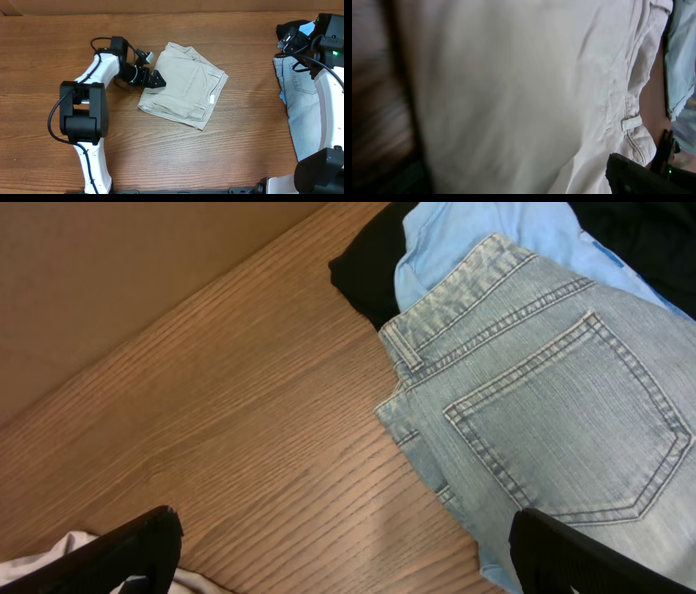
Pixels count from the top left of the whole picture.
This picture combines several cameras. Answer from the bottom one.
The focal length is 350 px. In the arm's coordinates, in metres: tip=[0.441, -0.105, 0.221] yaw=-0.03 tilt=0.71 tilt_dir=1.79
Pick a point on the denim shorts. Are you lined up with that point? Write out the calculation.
Denim shorts: pixel (544, 409)
Spot straight below the gripper: (397, 501)
Offset right in the image ~ 0.110 m
Offset up in the image ~ 0.067 m
Image right, in the arm's axes = (cos(yaw), sin(yaw)) = (cos(-0.03), sin(-0.03)) = (1.000, -0.030)
Image up, in the arm's axes = (-sin(yaw), cos(yaw)) = (0.030, 1.000)
Move = offset right * image right + offset up * image up = 0.110 * (1.000, -0.030) + 0.067 * (0.030, 1.000) = (0.112, 0.064) m
New position = tip + move = (0.441, -0.105) + (0.112, 0.064) = (0.553, -0.041) m
Distance to move = sqrt(0.112**2 + 0.064**2) = 0.129 m
Lined up (within 0.02 m)? 0.129 >= 0.02, so no
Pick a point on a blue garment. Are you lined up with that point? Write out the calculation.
Blue garment: pixel (457, 245)
Spot straight below the gripper: (397, 501)
Offset right in the image ~ 0.061 m
Offset up in the image ~ 0.216 m
Image right, in the arm's axes = (cos(yaw), sin(yaw)) = (cos(-0.03), sin(-0.03)) = (1.000, -0.030)
Image up, in the arm's axes = (-sin(yaw), cos(yaw)) = (0.030, 1.000)
Move = offset right * image right + offset up * image up = 0.061 * (1.000, -0.030) + 0.216 * (0.030, 1.000) = (0.067, 0.214) m
New position = tip + move = (0.441, -0.105) + (0.067, 0.214) = (0.508, 0.109) m
Distance to move = sqrt(0.067**2 + 0.214**2) = 0.224 m
Lined up (within 0.02 m)? 0.224 >= 0.02, so no
